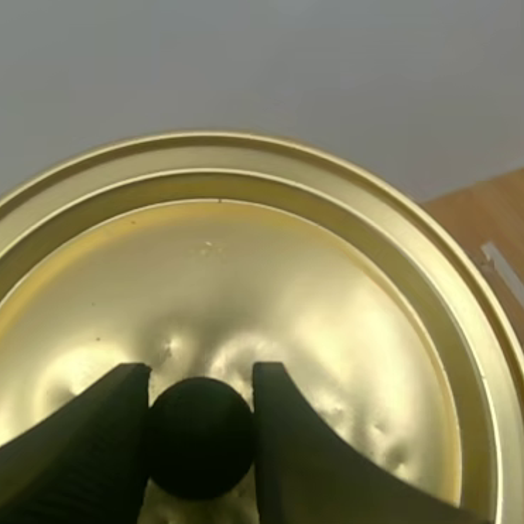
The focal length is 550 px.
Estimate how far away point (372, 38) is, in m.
0.312
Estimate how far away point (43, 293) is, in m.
0.145
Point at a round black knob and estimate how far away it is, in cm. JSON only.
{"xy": [201, 421], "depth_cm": 11.5}
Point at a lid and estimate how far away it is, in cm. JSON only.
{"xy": [188, 254], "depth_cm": 14.9}
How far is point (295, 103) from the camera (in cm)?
33.3
